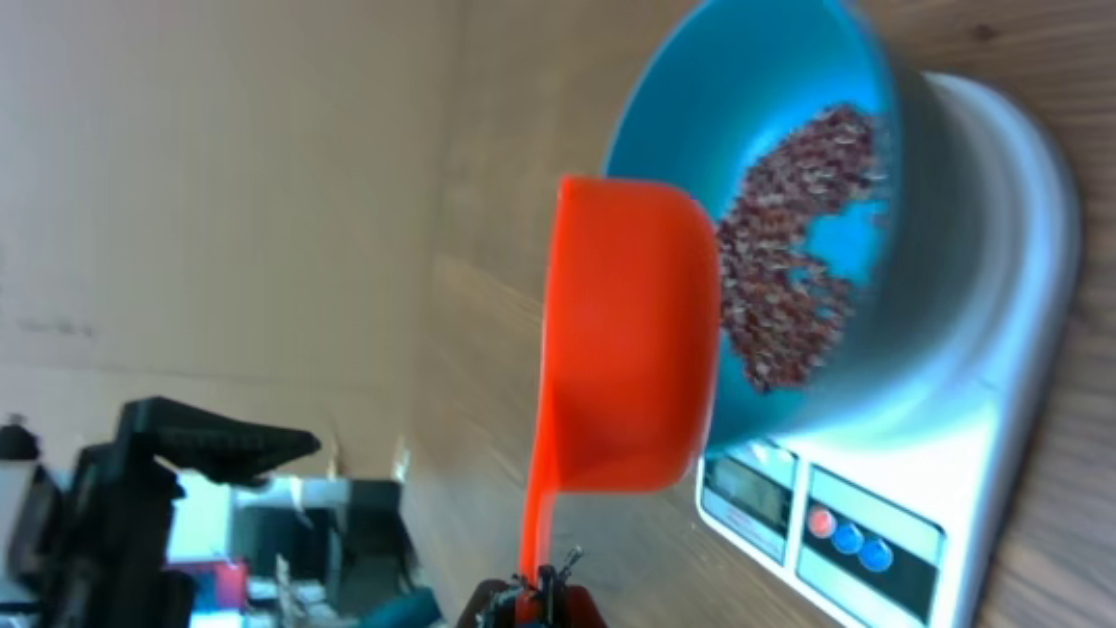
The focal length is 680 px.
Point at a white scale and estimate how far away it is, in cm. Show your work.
Location: (859, 506)
Endpoints: (810, 597), (1063, 165)
Size in pixels = √((1063 − 810)² + (597 − 165)²) = 501 px
True size ≈ 19.1 cm
Depth = focal length × true size ÷ size in pixels = 680 × 19.1 ÷ 501 = 25.9 cm
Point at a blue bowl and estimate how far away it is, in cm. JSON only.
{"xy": [761, 61], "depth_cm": 26.3}
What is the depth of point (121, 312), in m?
0.862
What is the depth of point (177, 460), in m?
0.322
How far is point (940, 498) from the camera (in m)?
0.237
